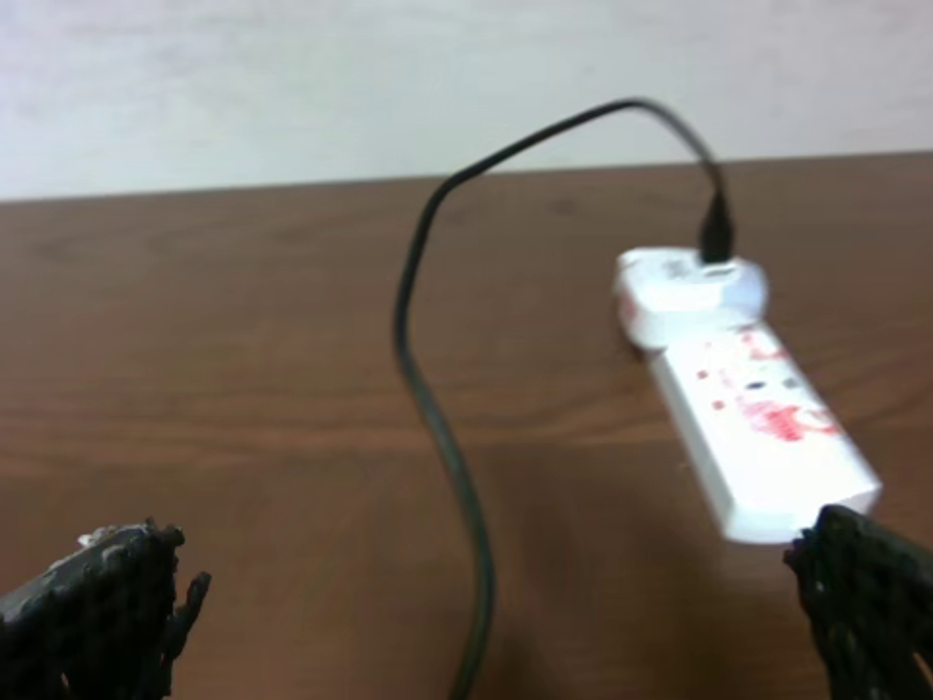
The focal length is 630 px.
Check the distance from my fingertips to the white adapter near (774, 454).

about 8 in

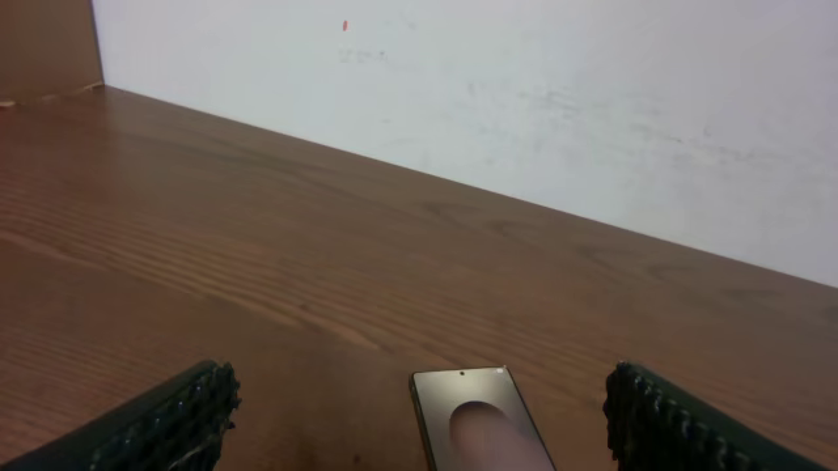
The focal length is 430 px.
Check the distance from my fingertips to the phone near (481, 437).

about 8 in

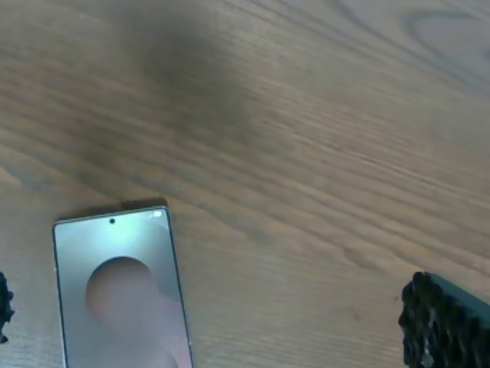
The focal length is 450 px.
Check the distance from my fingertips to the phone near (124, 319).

about 8 in

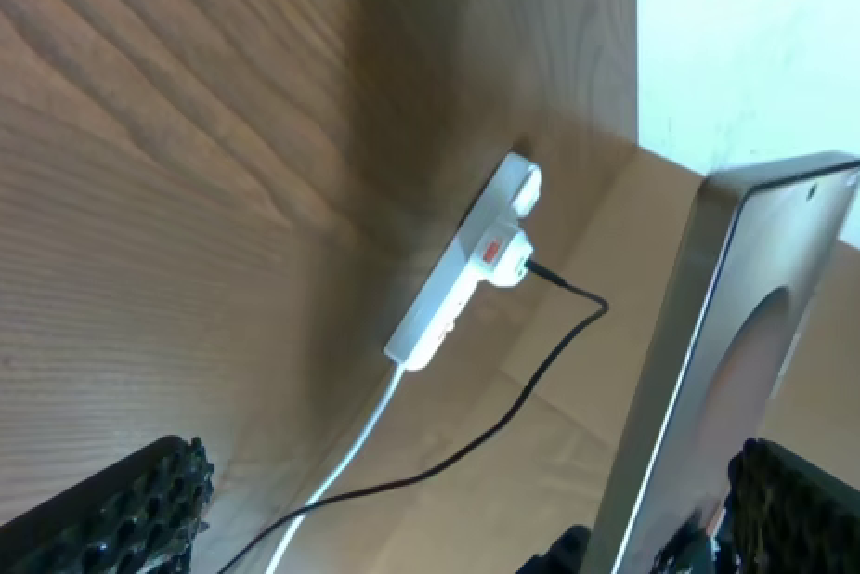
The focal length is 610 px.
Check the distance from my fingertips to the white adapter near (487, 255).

about 16 in

